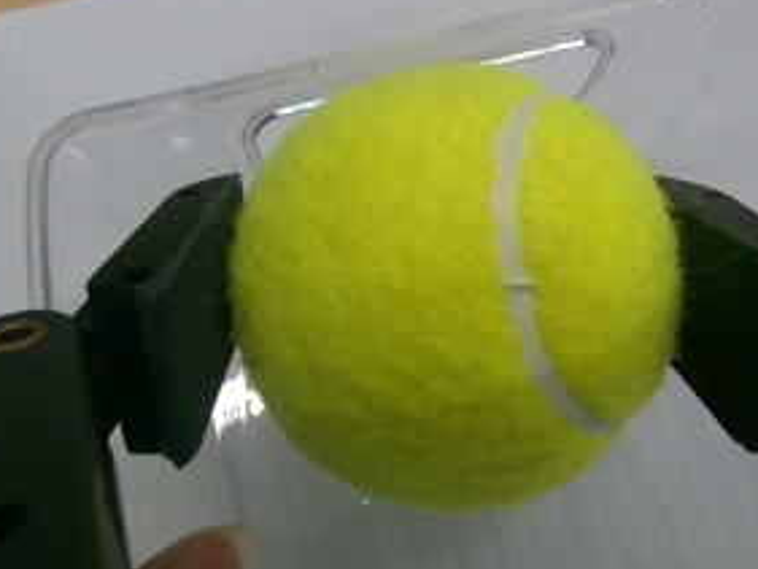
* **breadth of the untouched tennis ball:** 0.067 m
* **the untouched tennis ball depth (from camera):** 0.075 m
